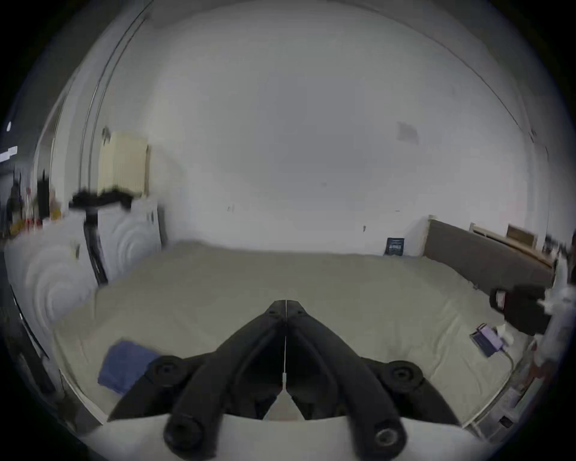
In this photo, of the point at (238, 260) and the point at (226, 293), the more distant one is the point at (238, 260).
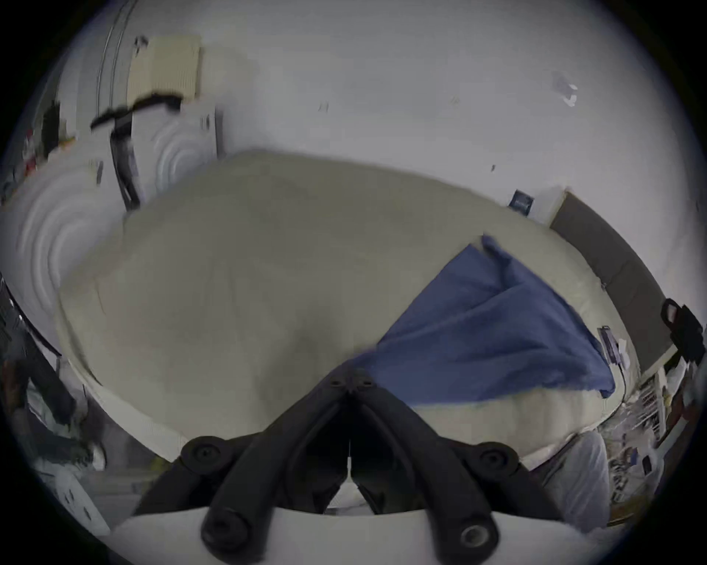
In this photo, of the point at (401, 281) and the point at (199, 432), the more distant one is the point at (401, 281).
